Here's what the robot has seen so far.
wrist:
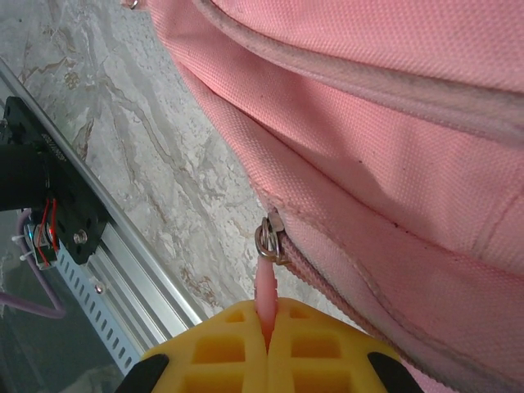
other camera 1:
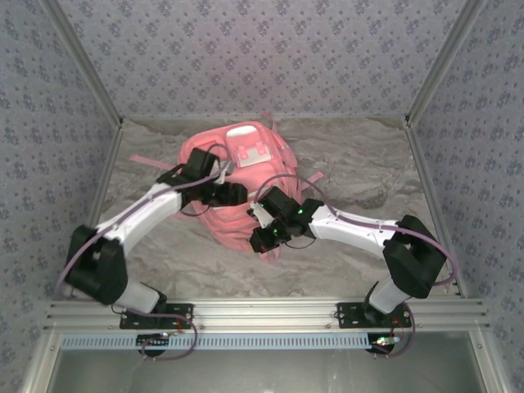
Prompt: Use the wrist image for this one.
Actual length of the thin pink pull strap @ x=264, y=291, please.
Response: 2.0 centimetres

